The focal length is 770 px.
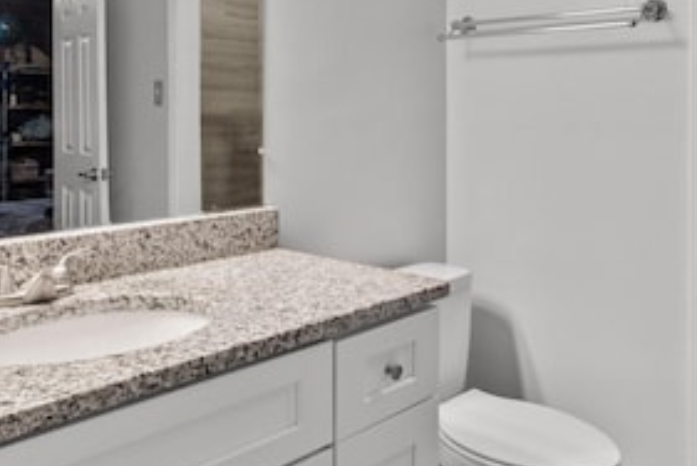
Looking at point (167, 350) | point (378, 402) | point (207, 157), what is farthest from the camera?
point (207, 157)

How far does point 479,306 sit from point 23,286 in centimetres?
142

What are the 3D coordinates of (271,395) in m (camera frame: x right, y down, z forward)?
(-0.12, 0.24, 1.21)

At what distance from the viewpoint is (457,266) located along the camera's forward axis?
245 centimetres

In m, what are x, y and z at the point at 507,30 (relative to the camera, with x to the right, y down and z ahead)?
(0.46, -0.59, 2.18)

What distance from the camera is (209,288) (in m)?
1.51

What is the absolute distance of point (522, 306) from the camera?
2.32m

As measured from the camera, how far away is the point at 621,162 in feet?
6.72

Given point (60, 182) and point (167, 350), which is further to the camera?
point (60, 182)

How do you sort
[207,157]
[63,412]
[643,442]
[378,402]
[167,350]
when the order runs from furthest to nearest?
[643,442] → [207,157] → [378,402] → [167,350] → [63,412]

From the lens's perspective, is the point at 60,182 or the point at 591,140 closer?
the point at 60,182

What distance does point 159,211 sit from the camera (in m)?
1.71

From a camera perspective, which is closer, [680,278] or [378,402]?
[378,402]

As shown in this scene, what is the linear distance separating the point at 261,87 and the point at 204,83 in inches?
6.1

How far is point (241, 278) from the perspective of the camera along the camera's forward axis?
1.59 m

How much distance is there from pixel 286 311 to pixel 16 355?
45 cm

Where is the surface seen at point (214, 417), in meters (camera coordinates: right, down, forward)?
(-0.19, 0.26, 1.13)

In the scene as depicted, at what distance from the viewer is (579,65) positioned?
2.10 meters

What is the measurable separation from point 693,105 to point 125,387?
1531mm

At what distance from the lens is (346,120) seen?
209 cm

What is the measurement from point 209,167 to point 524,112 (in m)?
0.96

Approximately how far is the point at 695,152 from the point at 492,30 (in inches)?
26.4

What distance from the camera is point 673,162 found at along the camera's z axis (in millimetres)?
1952
